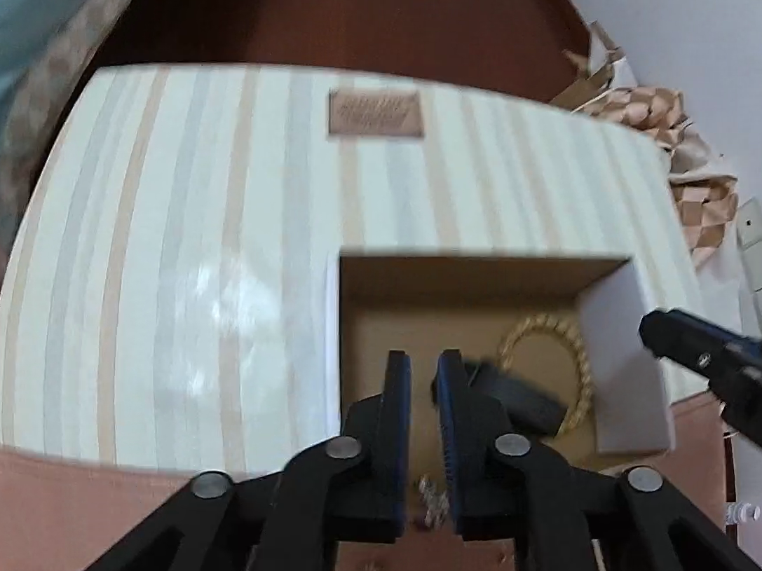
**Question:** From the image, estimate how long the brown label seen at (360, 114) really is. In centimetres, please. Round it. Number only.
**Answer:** 7

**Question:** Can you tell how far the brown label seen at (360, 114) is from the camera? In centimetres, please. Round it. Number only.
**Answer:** 33

